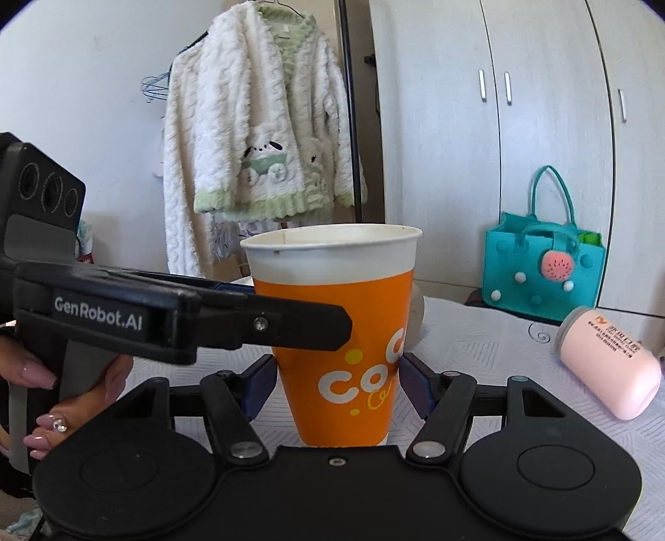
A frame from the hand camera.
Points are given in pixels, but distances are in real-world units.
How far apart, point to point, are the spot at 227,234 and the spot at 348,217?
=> 71.7 centimetres
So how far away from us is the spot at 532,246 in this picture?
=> 56.3 centimetres
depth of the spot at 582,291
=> 52.8 centimetres
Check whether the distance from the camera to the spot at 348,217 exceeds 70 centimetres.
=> yes
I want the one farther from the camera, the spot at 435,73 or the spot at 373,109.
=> the spot at 373,109
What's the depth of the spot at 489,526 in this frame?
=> 3.5 centimetres
